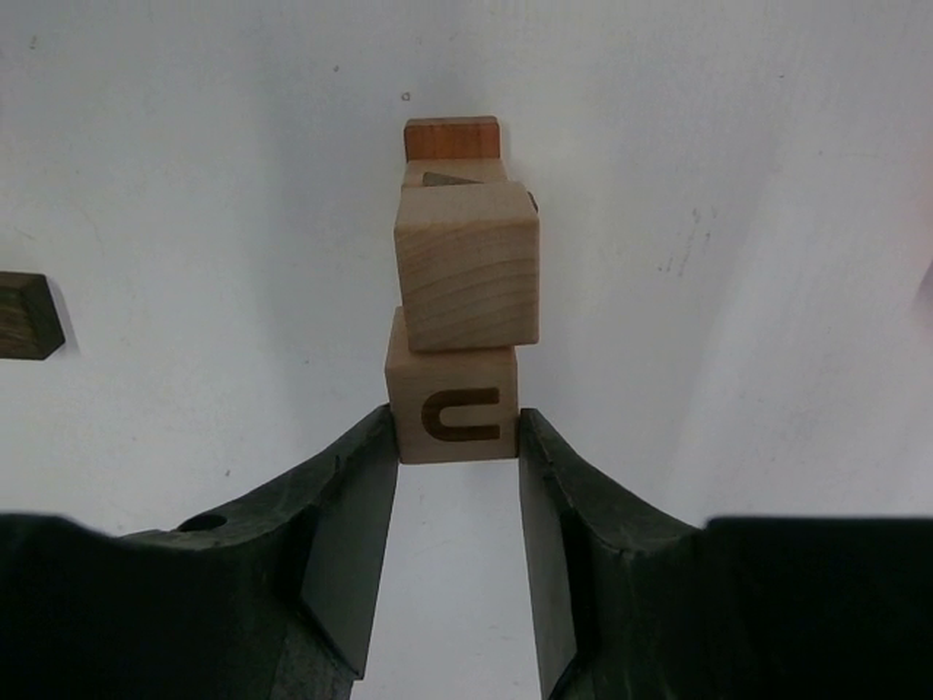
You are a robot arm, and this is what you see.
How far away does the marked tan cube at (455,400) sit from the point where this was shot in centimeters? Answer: 13.4 cm
